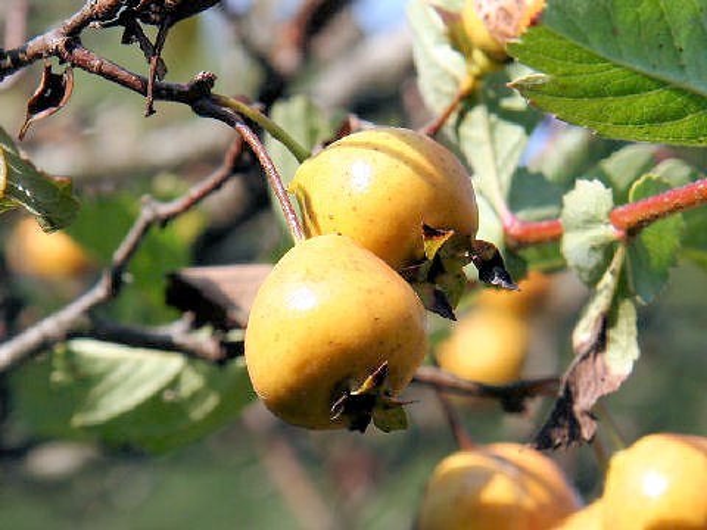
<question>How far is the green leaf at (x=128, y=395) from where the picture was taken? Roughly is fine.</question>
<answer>Maybe 217 millimeters.</answer>
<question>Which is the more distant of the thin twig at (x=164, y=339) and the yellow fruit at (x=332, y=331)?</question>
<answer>Farther: the thin twig</answer>
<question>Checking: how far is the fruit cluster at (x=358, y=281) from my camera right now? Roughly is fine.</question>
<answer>About 127 millimeters.</answer>
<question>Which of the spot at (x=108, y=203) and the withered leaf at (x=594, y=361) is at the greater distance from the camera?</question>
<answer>Farther: the spot at (x=108, y=203)</answer>
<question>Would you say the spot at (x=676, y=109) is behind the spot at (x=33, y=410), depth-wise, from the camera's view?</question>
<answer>nope</answer>
